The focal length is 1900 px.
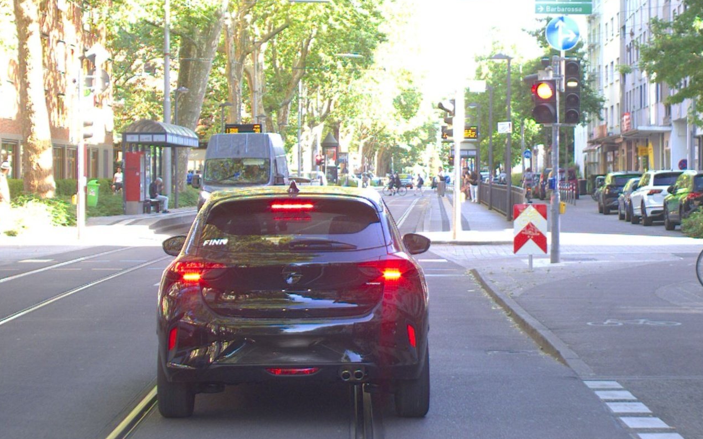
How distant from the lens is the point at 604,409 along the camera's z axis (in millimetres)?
12427

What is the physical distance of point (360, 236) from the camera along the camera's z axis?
37.2ft

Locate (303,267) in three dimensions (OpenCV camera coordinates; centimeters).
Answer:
(-28, 28, 1112)

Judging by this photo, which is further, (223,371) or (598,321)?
(598,321)

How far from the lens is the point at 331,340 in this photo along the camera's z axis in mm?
11098

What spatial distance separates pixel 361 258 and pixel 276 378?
863mm

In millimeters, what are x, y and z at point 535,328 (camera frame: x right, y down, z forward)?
(1857, 1099, 19154)

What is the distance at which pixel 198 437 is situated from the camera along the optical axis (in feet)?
36.2

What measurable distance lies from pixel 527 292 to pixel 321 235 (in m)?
12.1

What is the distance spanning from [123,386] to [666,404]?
387cm

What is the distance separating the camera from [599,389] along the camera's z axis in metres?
13.5

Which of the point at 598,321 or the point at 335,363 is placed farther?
the point at 598,321

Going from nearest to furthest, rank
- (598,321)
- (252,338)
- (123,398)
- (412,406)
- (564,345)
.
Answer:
(252,338), (412,406), (123,398), (564,345), (598,321)

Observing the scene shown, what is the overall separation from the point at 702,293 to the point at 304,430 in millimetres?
12637

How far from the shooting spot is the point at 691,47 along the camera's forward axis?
47.1 m

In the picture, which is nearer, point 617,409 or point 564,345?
point 617,409

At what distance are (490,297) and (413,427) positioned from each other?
12.4 m

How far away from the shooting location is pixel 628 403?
12.8m

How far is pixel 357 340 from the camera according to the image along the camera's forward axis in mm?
11076

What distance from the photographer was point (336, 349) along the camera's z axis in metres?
11.0

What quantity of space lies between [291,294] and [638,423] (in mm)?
2389

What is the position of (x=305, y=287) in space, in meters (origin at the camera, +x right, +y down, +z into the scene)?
(-0.27, 0.40, 11.14)

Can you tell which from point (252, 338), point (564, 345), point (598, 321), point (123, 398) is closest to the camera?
point (252, 338)
